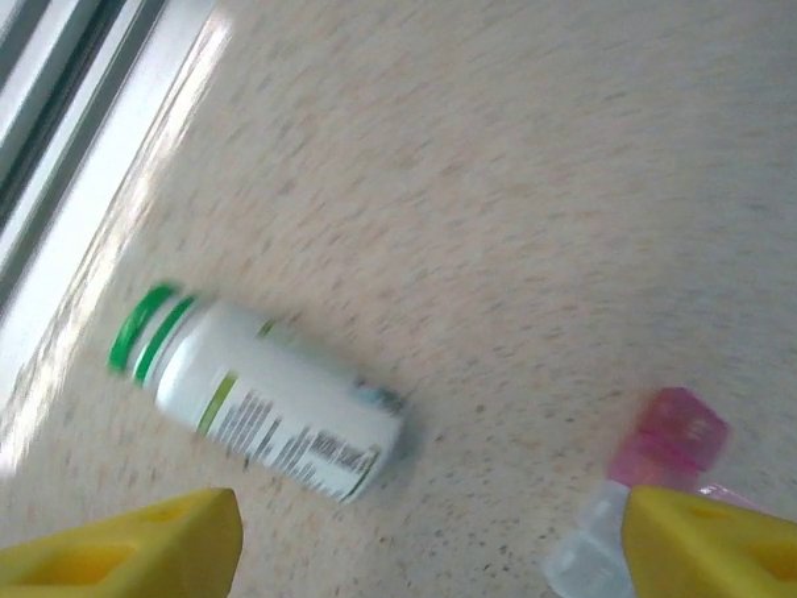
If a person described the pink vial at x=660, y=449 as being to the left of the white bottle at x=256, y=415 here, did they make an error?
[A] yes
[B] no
A
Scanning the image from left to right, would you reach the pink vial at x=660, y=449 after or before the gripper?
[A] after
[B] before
A
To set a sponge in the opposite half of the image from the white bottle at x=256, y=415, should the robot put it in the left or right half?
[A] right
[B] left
A
